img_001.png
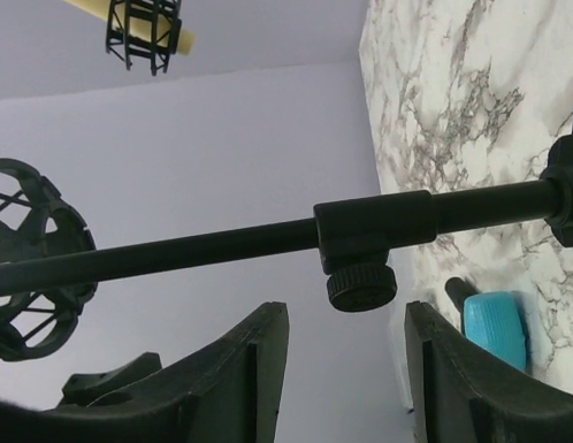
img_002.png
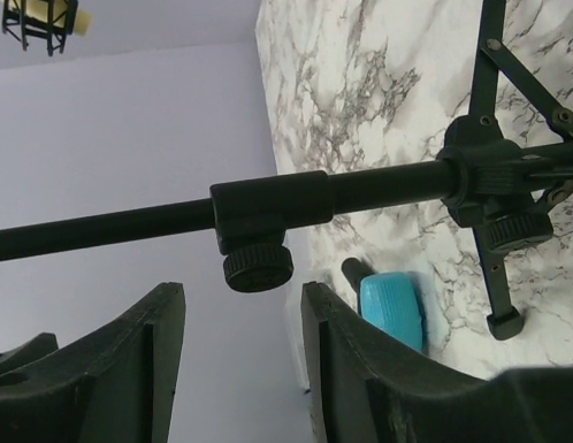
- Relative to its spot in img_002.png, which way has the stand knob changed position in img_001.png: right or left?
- Right
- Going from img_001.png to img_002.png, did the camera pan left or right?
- Right
